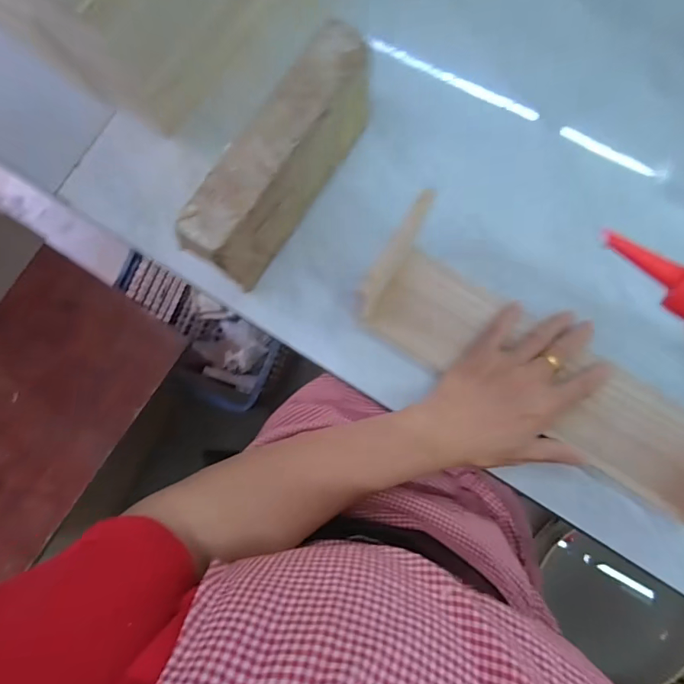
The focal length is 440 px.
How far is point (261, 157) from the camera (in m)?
0.35
